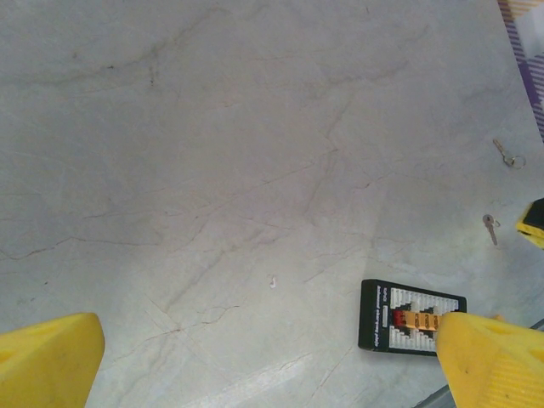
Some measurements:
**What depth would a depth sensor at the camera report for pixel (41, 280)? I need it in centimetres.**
22.1 centimetres

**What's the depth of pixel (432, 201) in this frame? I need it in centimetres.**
41.8 centimetres

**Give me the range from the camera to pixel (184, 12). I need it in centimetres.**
31.1 centimetres

